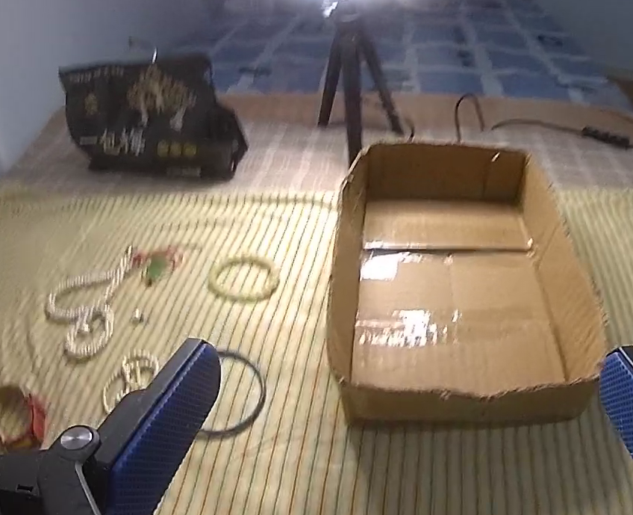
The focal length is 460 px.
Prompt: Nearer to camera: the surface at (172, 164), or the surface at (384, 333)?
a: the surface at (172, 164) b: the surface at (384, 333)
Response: b: the surface at (384, 333)

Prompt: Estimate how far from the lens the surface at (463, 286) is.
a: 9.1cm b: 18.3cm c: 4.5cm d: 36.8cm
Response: d: 36.8cm

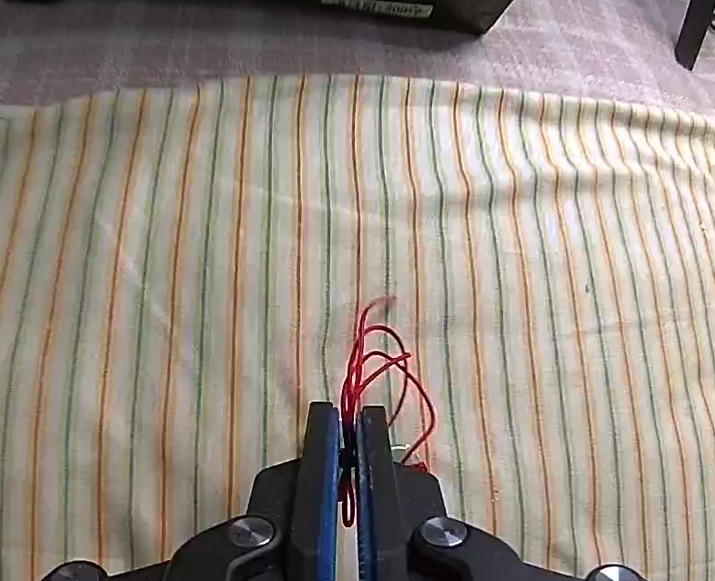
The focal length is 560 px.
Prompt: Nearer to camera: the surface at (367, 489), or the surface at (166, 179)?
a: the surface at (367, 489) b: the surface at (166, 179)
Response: a: the surface at (367, 489)

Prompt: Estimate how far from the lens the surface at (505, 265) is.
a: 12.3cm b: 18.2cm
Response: b: 18.2cm

